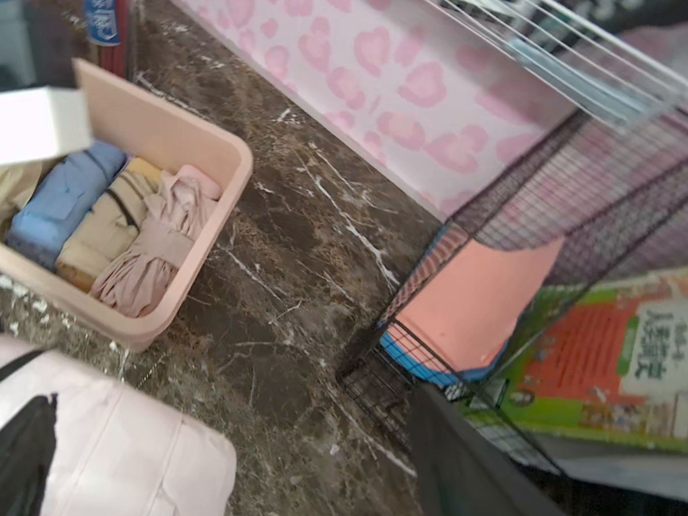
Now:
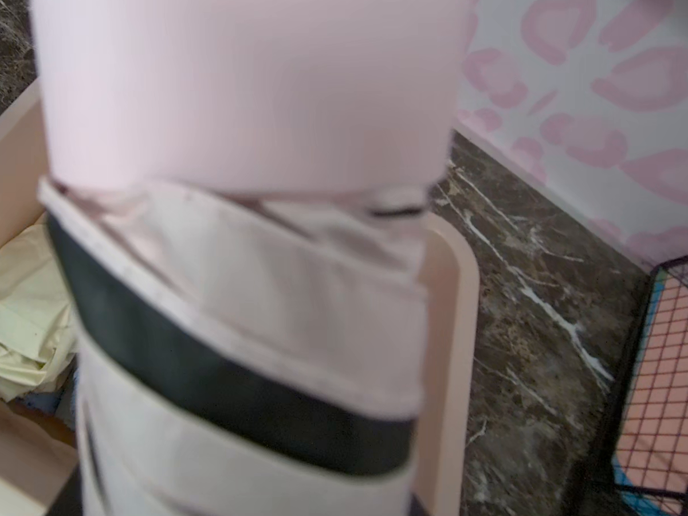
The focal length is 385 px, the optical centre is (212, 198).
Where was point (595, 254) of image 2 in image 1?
[408, 210]
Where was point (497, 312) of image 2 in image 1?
[325, 238]
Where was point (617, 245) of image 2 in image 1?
[426, 206]
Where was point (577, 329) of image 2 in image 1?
[381, 253]
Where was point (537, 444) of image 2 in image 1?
[335, 317]
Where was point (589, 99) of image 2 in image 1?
[398, 100]
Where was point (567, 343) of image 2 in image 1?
[372, 260]
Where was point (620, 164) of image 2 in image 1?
[423, 146]
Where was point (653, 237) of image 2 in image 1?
[451, 200]
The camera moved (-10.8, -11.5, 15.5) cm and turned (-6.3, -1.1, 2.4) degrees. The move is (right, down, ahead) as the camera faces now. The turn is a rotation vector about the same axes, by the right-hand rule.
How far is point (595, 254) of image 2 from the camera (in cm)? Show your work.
Match in image 1: (408, 210)
Lens distortion: small
Without the rotation = (408, 210) rotated by (6.3, 1.1, -2.4) degrees = (418, 159)
Disparity in x = 418 - 595 = -177 px
Pixels from centre = 418 - 212 = 206 px
Depth = (focal length * move right - pixels from centre * move ahead) / disparity = (385 * (-10.8) - 206 * 15.5) / (-177) = (-4158 - 3193) / (-177) = -7351 / (-177) = 41.5 cm
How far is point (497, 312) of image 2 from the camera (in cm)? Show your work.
Match in image 1: (325, 238)
Lens distortion: small, but non-square pixels can throw off triangulation
Depth ~ 37.0 cm
